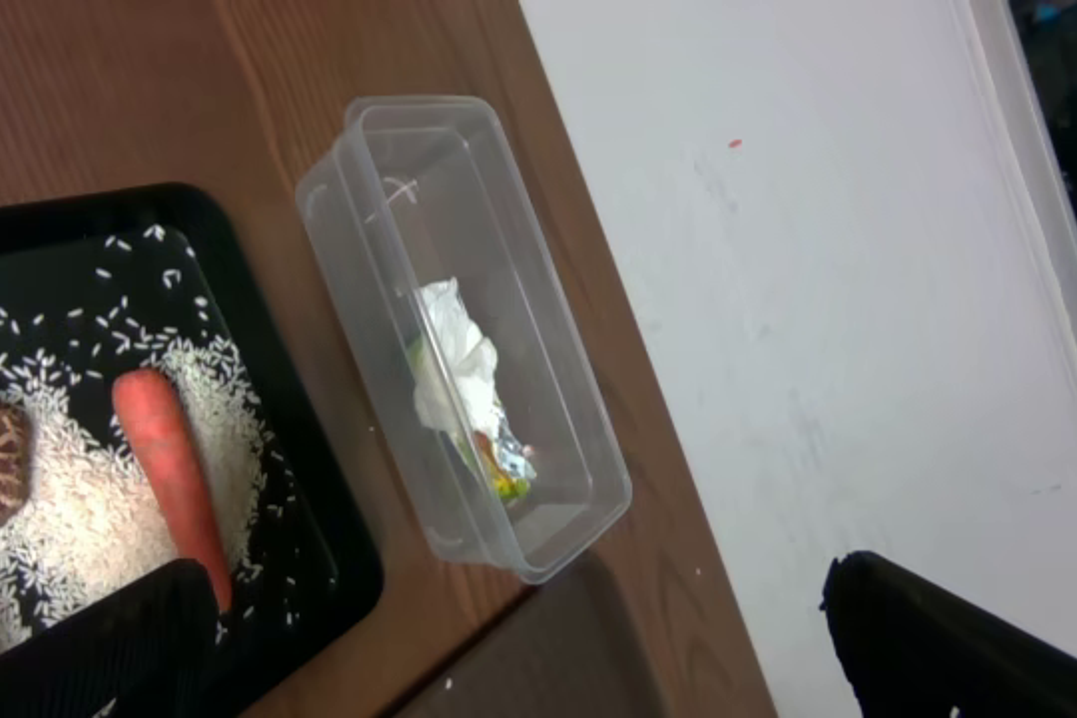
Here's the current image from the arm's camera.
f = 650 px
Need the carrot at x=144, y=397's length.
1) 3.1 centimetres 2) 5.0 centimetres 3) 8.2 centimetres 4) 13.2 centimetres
4
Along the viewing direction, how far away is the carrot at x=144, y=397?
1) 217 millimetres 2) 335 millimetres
2
